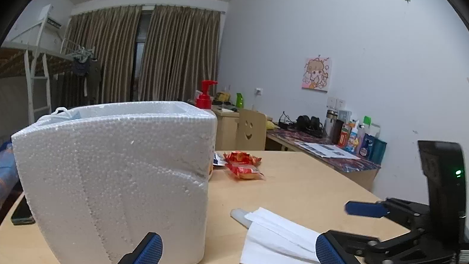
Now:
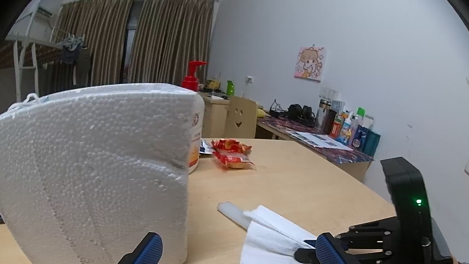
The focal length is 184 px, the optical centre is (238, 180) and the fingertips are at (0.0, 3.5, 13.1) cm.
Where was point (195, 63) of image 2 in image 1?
[208, 82]
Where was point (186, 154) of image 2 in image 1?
[207, 166]
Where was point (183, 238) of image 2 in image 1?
[202, 237]
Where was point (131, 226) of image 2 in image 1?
[159, 225]
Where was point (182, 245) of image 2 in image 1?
[201, 244]
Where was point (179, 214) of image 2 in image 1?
[200, 215]
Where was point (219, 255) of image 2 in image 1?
[231, 254]
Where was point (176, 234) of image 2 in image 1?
[196, 233]
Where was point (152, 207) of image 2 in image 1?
[178, 209]
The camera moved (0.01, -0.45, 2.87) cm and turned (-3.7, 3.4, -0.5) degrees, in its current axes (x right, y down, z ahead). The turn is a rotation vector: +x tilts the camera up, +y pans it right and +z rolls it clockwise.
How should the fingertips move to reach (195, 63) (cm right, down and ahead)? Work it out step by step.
Same point in image 1: (208, 82)
Lens distortion: too large to triangulate
Depth ≈ 23.8 cm
Right of the camera ≈ -6.6 cm
Down from the camera ≈ -18.0 cm
Offset = (right, down, depth) − fingertips = (-6.6, -18.0, 23.8) − (0.0, 3.5, 13.1) = (-6.6, -21.5, 10.7) cm
Between the fingers? no
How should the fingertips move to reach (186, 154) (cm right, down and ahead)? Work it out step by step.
Same point in image 1: (207, 166)
Lens distortion: too large to triangulate
Depth ≈ 11.2 cm
Right of the camera = (x − centre x) × depth / focal length = (186 − 238) × 11.2 / 184 = -3.2 cm
Down from the camera = (y − centre y) × depth / focal length = (154 − 180) × 11.2 / 184 = -1.6 cm
Offset = (right, down, depth) − fingertips = (-3.2, -1.6, 11.2) − (0.0, 3.5, 13.1) = (-3.2, -5.1, -1.9) cm
Between the fingers? no
